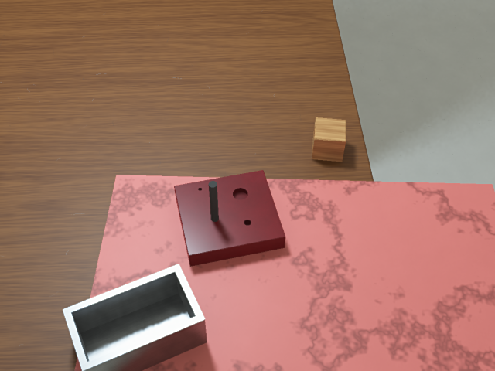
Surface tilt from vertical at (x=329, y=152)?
About 0°
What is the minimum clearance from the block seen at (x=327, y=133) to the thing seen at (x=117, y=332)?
About 21.8 cm
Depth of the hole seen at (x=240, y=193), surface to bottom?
About 0.7 cm
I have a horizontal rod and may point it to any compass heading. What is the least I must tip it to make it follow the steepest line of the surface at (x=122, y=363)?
About 90°
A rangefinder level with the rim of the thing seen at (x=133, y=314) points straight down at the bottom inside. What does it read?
About 4.0 cm
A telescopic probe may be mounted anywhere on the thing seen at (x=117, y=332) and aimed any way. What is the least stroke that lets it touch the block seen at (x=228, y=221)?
About 2.6 cm
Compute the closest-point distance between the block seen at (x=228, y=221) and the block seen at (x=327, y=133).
About 6.6 cm
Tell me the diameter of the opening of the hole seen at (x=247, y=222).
About 0.7 cm
